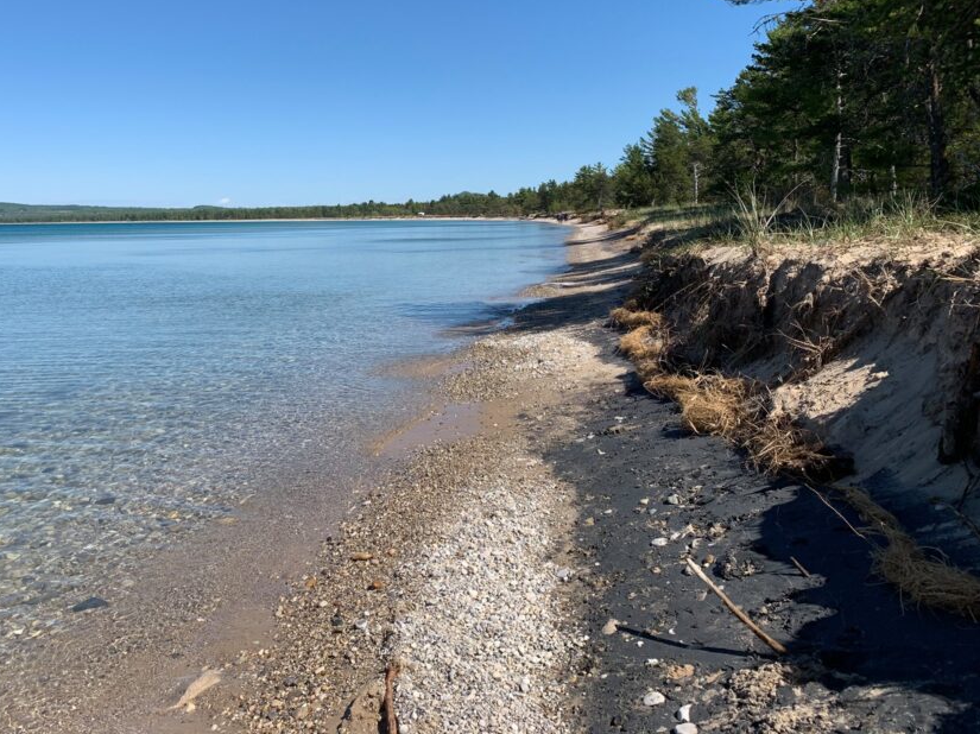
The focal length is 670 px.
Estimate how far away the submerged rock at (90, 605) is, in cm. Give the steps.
Endpoints: (71, 609), (108, 600)
True span: about 36.7 cm
Span in pixels = sqrt((108 - 71)^2 + (609 - 600)^2) = 38 px
Distance from the camera = focal length * true span / span in pixels = 670 * 36.7 / 38 = 647.1 cm
